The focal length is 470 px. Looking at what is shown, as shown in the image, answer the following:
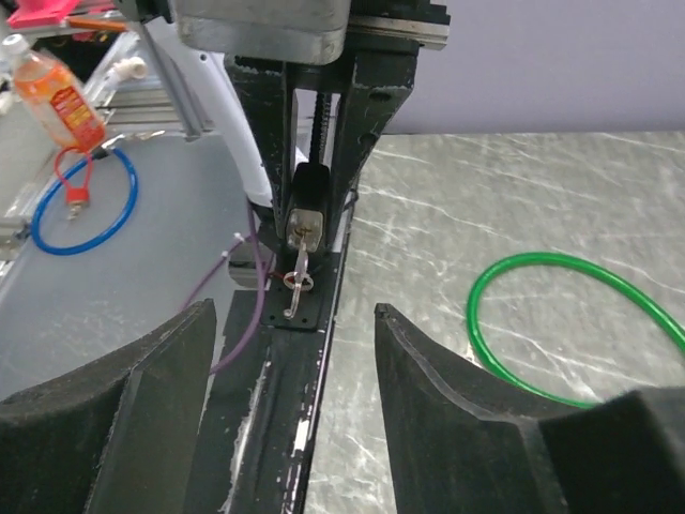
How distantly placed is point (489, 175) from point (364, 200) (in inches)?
7.06

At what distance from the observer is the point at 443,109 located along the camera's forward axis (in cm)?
72.6

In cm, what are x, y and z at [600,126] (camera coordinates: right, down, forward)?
(38.4, -19.4, 71.5)

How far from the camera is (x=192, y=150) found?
0.774 m

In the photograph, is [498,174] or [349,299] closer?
[349,299]

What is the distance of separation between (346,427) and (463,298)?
0.203 meters

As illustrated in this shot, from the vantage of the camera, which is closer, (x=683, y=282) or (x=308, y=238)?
(x=308, y=238)

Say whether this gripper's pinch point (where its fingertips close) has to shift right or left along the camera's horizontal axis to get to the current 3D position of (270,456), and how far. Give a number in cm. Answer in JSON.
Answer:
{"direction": "left", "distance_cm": 5.8}

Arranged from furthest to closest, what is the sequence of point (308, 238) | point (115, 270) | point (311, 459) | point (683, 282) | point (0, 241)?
point (0, 241) > point (115, 270) > point (683, 282) > point (311, 459) > point (308, 238)

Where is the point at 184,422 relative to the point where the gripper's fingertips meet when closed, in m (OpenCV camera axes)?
(-0.023, 0.023, -0.036)

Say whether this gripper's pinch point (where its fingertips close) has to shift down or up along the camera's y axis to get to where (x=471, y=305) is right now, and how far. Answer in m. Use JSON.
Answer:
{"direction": "down", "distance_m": 0.037}

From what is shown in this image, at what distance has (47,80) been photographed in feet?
2.287

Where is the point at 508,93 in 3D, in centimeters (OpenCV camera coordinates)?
(24.1, -23.8, 69.2)

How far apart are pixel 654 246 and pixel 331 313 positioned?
1.274 feet

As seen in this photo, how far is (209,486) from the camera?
1.494 ft

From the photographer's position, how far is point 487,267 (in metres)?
0.577

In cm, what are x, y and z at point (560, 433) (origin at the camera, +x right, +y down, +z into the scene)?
(2.0, 1.6, 4.5)

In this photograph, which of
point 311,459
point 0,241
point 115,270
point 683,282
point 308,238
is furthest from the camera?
point 0,241

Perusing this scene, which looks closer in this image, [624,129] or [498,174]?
[498,174]

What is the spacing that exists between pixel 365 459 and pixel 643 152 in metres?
0.555

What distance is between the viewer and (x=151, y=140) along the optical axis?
2.646 feet

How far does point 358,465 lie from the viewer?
45.9cm

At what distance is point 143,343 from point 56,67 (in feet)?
2.644

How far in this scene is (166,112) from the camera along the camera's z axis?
0.858 meters

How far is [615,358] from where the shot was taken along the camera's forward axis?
49.5 centimetres

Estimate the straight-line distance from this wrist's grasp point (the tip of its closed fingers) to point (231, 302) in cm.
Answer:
45.4

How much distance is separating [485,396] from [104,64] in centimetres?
117.1
